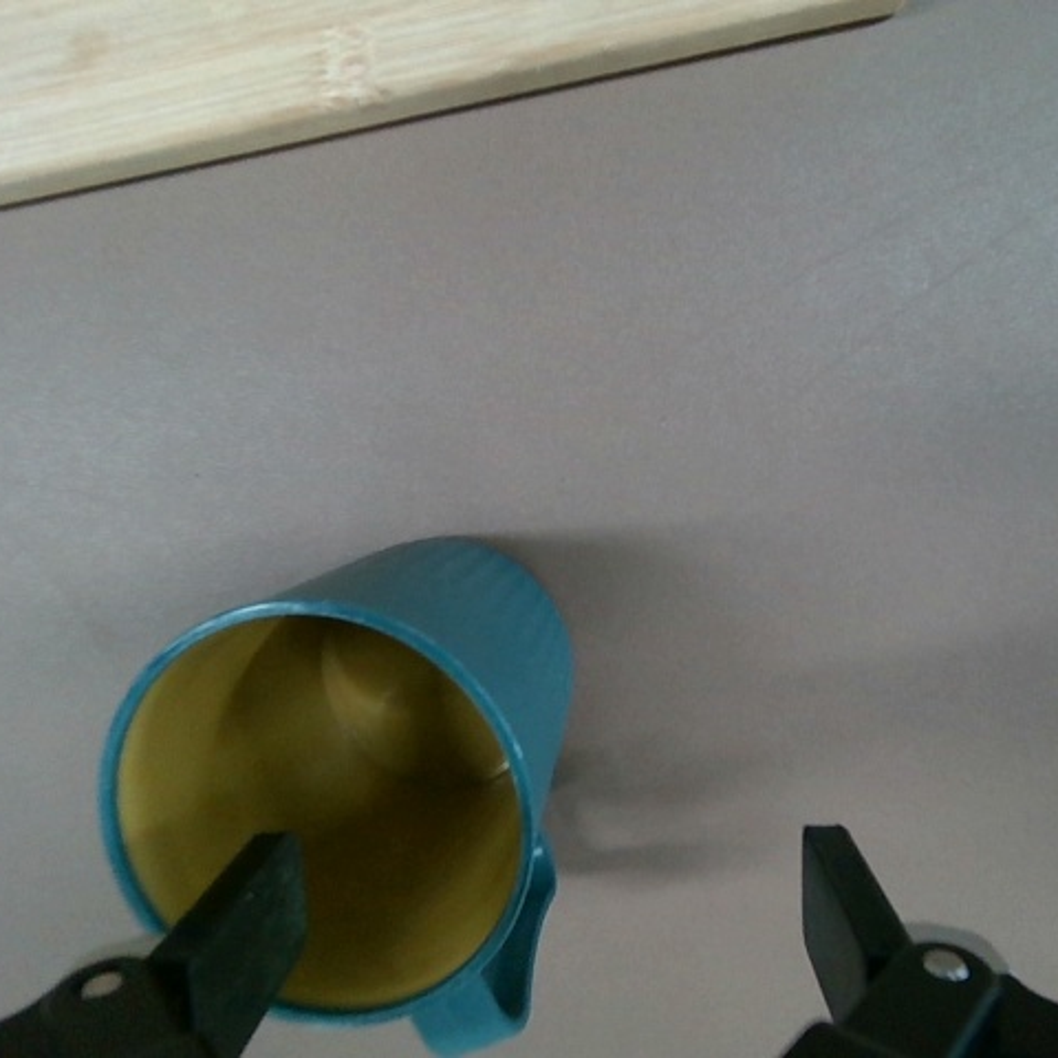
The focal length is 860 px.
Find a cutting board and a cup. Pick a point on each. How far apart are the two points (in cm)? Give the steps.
Cutting board: at (27, 98), depth ≈ 21.2 cm
Cup: at (371, 710), depth ≈ 24.2 cm
Gap across the image ≈ 17.8 cm
Depth gap = 24.2 - 21.2 = 3.0 cm
Distance = √(gap across the image² + depth gap²) = √(17.8² + 3.0²) = 18.1 cm
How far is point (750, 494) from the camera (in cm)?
23.4
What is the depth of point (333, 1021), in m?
0.157
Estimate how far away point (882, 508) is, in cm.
23.3
